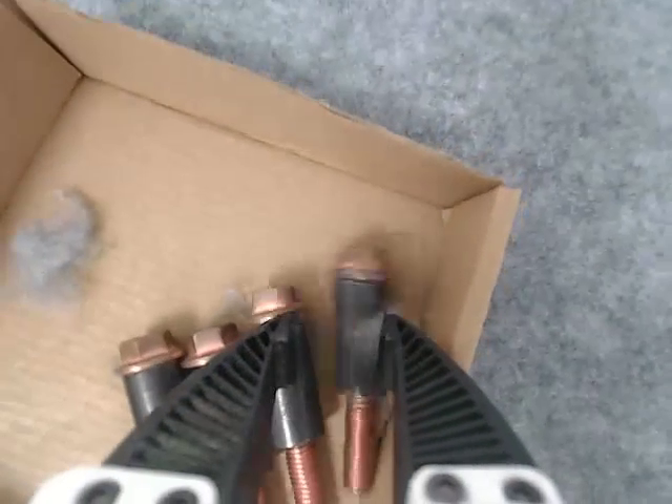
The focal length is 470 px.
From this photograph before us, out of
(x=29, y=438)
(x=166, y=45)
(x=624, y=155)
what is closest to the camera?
(x=166, y=45)

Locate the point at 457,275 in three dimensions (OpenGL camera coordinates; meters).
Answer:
(0.033, -0.007, -0.140)

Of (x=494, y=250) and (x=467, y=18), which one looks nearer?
(x=494, y=250)

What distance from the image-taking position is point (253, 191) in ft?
0.523

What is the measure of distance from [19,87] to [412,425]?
0.142m

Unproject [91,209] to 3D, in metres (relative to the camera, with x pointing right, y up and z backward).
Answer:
(-0.083, 0.014, -0.154)

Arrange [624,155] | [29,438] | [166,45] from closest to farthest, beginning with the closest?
[166,45], [29,438], [624,155]

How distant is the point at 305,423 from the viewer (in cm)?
13.3

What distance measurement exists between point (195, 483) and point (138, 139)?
0.119m

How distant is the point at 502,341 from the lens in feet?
0.517

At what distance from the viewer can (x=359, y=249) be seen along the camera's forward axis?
15.6 centimetres

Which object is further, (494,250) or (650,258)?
(650,258)

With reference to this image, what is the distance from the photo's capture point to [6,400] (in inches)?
5.81

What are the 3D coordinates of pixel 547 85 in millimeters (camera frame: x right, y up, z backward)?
(72, 60, -171)

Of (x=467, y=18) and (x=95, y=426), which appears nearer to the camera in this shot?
(x=95, y=426)

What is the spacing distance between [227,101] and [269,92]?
0.069 ft

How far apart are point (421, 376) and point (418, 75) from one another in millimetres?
111

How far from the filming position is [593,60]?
0.566 ft

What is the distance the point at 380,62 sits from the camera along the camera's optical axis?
169 mm

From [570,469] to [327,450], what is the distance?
0.078m

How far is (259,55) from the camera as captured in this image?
0.553 feet

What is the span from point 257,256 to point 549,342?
0.332ft

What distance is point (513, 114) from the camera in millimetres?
169
